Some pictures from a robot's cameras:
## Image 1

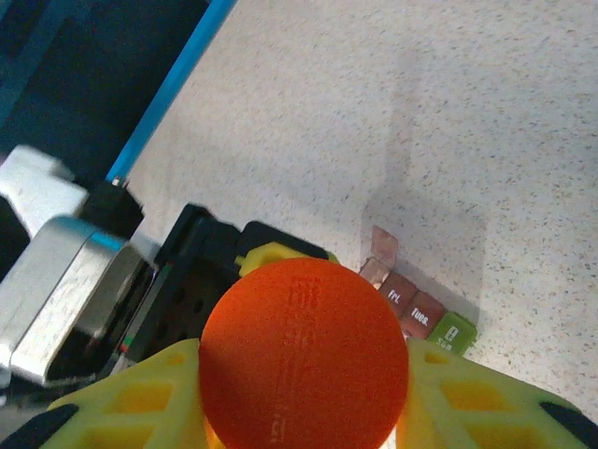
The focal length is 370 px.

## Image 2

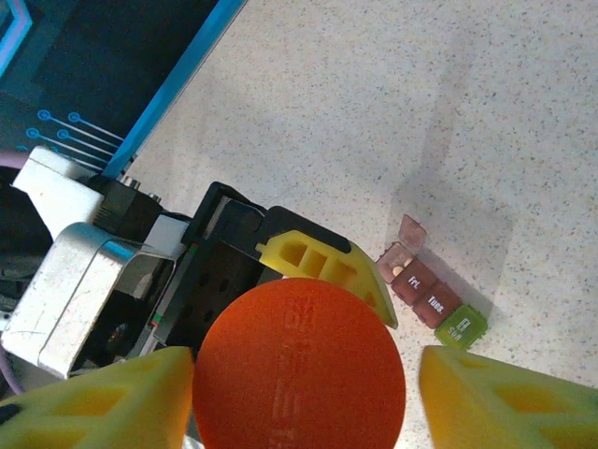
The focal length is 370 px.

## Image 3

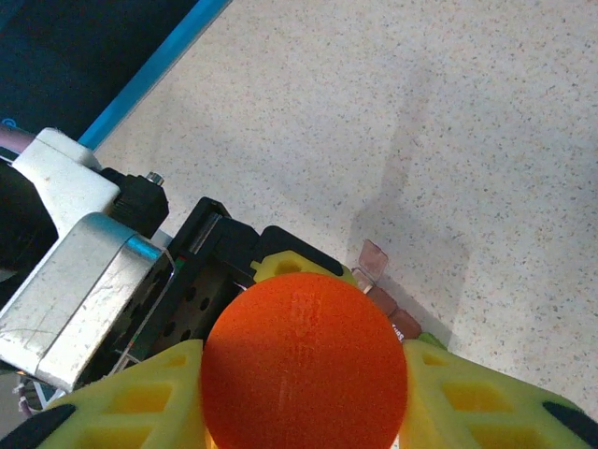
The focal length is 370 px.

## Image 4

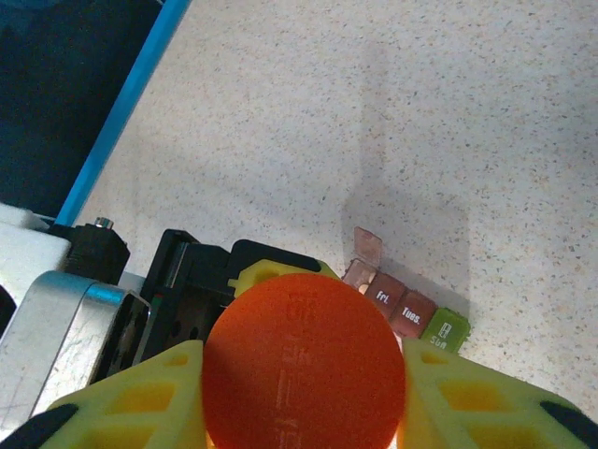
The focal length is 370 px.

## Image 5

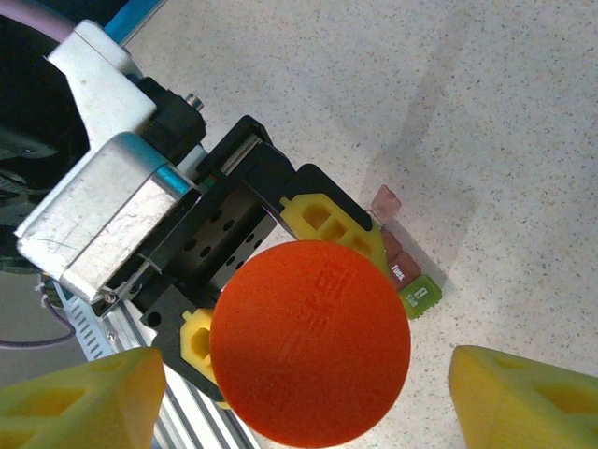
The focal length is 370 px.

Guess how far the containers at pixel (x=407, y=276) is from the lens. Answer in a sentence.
The range from the camera to the containers at pixel (x=407, y=276) is 14.0 inches.

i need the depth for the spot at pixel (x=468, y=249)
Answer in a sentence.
The camera sees the spot at pixel (x=468, y=249) at a depth of 14.3 inches.

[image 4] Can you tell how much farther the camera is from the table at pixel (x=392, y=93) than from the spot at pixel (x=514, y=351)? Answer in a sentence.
Depth-wise, the table at pixel (x=392, y=93) exceeds the spot at pixel (x=514, y=351) by 4.0 inches.

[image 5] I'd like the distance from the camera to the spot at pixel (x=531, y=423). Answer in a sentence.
The camera is separated from the spot at pixel (x=531, y=423) by 2.4 inches.

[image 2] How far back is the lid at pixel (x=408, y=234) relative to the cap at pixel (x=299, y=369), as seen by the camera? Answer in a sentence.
Behind the cap at pixel (x=299, y=369), at a greater camera distance, sits the lid at pixel (x=408, y=234), by 10.2 inches.

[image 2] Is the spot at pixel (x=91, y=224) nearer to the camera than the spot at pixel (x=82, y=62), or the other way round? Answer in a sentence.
Of the spot at pixel (x=82, y=62) and the spot at pixel (x=91, y=224), the shallower in depth is the spot at pixel (x=91, y=224).

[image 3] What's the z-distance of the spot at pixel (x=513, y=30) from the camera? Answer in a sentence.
The picture puts the spot at pixel (x=513, y=30) at a depth of 15.8 inches.

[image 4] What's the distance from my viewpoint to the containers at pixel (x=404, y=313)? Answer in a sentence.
Looking through the camera, the containers at pixel (x=404, y=313) are about 12.1 inches away.

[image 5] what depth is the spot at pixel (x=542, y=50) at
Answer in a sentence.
The distance from the camera to the spot at pixel (x=542, y=50) is 14.7 inches.

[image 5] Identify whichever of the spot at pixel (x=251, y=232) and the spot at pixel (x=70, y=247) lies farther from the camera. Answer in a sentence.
Of the spot at pixel (x=251, y=232) and the spot at pixel (x=70, y=247), the one farther from the camera is the spot at pixel (x=251, y=232).

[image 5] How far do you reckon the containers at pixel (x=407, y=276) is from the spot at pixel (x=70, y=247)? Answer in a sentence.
Measured point to point, the containers at pixel (x=407, y=276) and the spot at pixel (x=70, y=247) are 12.3 inches apart.

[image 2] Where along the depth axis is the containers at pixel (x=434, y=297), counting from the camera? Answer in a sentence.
Relative to the camera, the containers at pixel (x=434, y=297) sit at a depth of 13.2 inches.

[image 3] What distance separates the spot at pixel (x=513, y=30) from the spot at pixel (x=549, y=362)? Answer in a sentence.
As the crow flies, the spot at pixel (x=513, y=30) to the spot at pixel (x=549, y=362) is 13.6 inches.

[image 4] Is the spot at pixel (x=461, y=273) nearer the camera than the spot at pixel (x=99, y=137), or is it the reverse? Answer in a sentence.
Weighing the spot at pixel (x=461, y=273) against the spot at pixel (x=99, y=137) for camera distance, the nearer is the spot at pixel (x=461, y=273).

